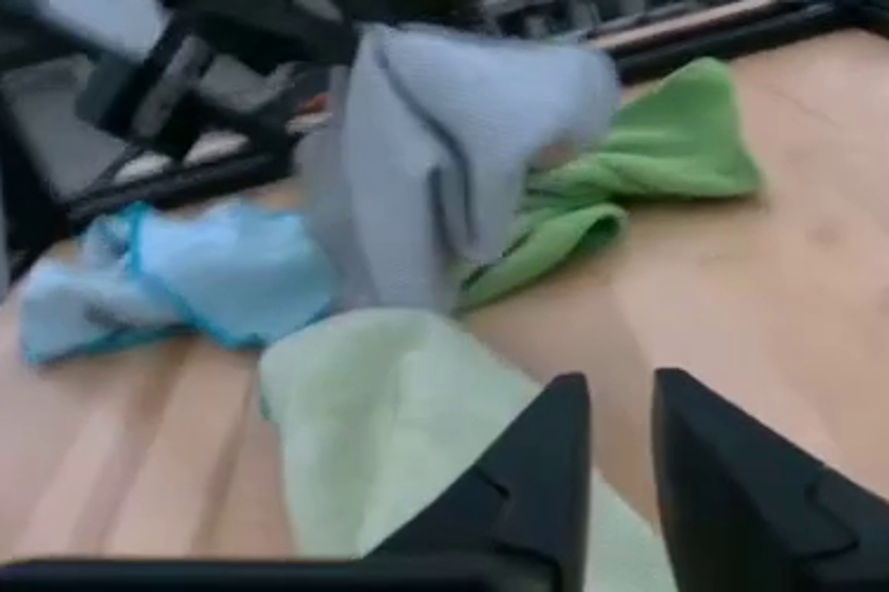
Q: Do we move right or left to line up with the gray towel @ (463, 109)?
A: Left.
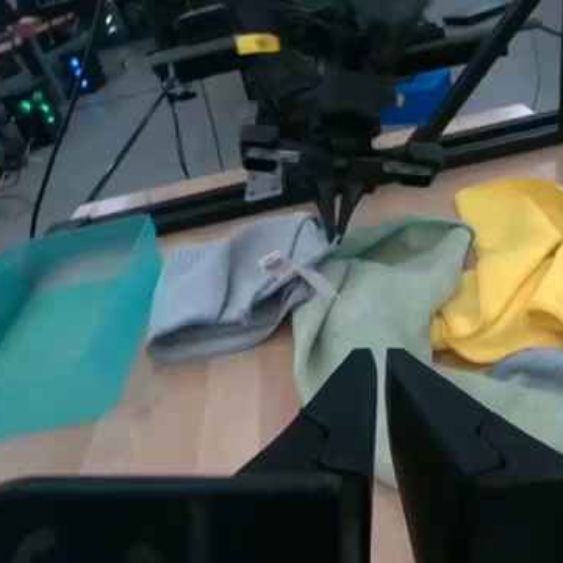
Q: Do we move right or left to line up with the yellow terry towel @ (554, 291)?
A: Right.
